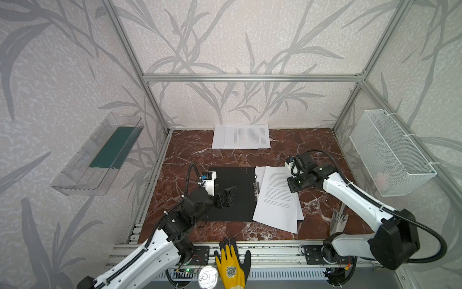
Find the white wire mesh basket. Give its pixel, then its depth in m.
(399, 167), 0.629 m
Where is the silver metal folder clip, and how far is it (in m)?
(255, 184), 0.960 m
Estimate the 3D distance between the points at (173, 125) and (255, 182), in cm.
71.5
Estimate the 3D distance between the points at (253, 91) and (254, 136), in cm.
29.4
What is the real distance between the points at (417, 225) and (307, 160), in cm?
32.5
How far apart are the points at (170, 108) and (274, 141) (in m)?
0.710
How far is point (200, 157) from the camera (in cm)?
109.2
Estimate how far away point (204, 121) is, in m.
1.230
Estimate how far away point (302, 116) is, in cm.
121.3
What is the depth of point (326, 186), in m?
0.561
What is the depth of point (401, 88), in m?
0.769
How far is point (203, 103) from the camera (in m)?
1.116
